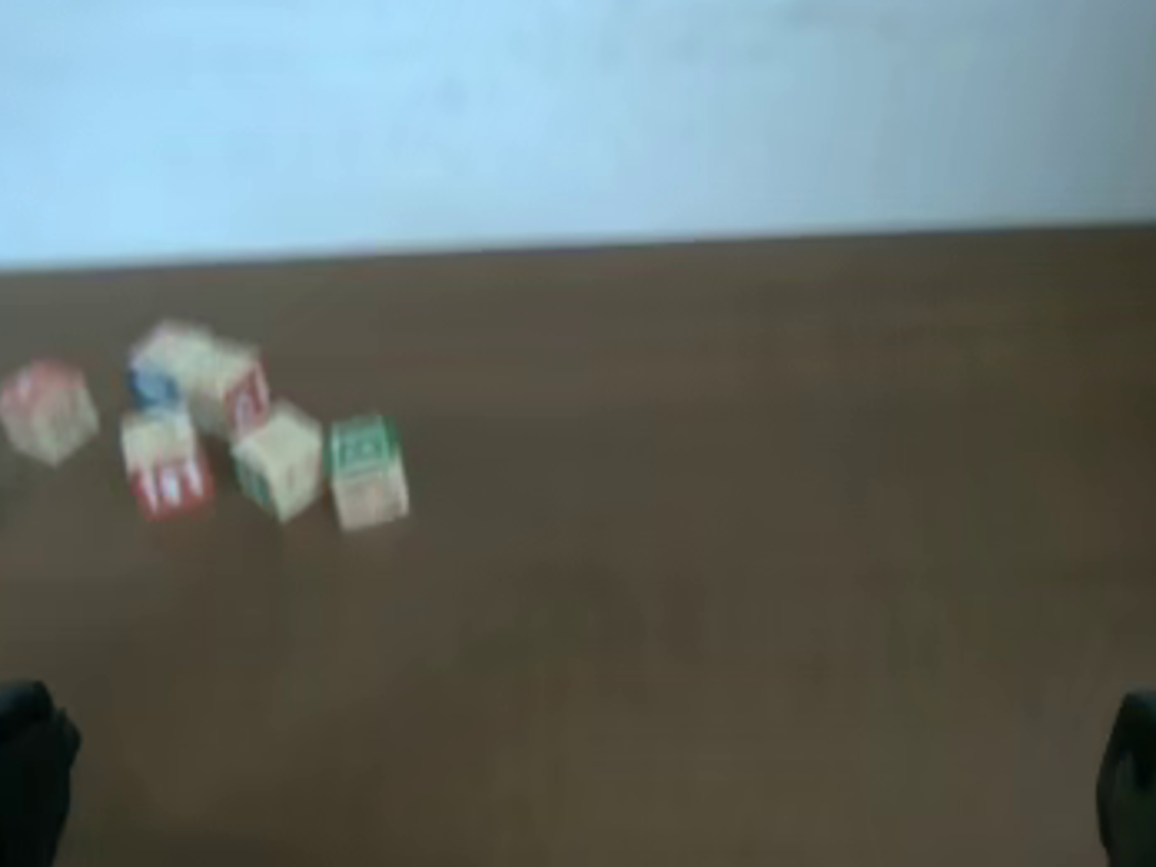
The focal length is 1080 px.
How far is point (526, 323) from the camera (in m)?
0.587
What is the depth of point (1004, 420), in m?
0.504
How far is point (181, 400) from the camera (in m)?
0.523
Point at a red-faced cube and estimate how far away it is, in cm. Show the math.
Location: (164, 453)
Opposite edges: (153, 408), (179, 512)
Apparent size = √((179 - 153)² + (512 - 408)²) = 107 px
True size ≈ 4.8 cm
Distance = focal length × true size / apparent size = 1080 × 4.8 / 107 = 48.4 cm
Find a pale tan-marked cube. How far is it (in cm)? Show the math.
Location: (44, 400)
Opposite edges: (25, 366), (68, 452)
Apparent size = √((68 - 25)² + (452 - 366)²) = 96 px
True size ≈ 4.6 cm
Distance = focal length × true size / apparent size = 1080 × 4.6 / 96 = 51.8 cm
